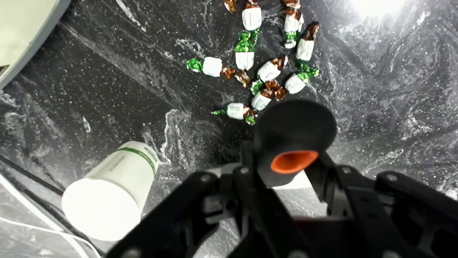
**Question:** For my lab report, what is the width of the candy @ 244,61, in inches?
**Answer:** 0.9 inches.

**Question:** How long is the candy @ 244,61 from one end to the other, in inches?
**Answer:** 1.7 inches.

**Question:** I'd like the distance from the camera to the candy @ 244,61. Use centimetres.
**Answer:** 30.0 centimetres.

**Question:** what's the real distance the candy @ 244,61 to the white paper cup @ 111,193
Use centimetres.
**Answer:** 20.6 centimetres.

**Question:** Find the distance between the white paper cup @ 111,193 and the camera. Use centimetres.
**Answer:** 28.0 centimetres.

